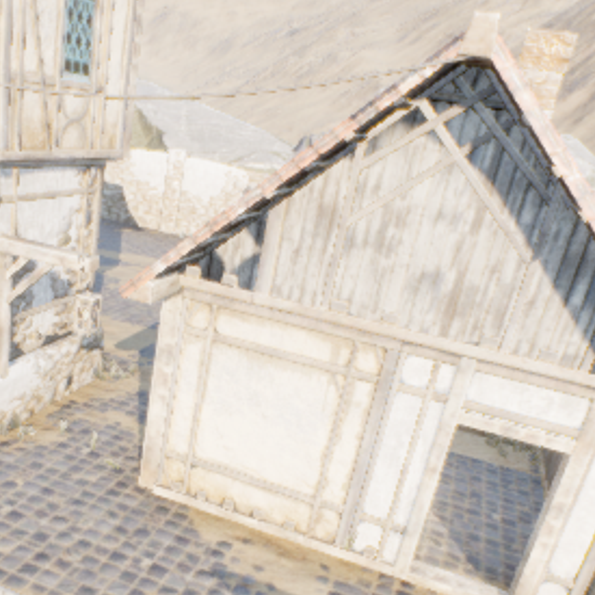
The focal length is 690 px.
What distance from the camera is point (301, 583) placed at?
800 cm

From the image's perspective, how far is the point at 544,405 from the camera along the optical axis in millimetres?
7855

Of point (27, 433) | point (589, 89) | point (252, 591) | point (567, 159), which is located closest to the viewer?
point (567, 159)

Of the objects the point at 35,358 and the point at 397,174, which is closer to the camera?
the point at 397,174

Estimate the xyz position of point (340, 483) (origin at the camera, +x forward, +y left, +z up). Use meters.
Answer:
(8.56, -0.51, -2.35)

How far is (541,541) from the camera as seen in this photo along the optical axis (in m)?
8.05

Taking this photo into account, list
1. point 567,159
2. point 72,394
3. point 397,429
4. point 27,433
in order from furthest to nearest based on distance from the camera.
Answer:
point 72,394 > point 27,433 > point 397,429 > point 567,159

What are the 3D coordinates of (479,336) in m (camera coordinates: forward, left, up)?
(7.77, -1.87, -0.48)

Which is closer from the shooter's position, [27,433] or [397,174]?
[397,174]

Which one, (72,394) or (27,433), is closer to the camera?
(27,433)

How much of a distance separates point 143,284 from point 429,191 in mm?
3153

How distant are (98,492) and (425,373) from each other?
15.0 feet

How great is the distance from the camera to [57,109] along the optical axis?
9.90 meters

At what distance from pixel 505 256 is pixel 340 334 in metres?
1.89

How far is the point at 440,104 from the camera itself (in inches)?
295

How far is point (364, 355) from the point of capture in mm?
8216

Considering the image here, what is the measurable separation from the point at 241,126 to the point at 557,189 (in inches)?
1087

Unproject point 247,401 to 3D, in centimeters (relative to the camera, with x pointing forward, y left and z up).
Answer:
(867, 66, -134)

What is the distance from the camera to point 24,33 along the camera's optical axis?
8.91m

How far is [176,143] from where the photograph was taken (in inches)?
1258

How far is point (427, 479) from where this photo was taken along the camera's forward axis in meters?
8.23

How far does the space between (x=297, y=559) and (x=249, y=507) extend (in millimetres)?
948

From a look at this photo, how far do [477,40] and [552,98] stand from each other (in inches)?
116
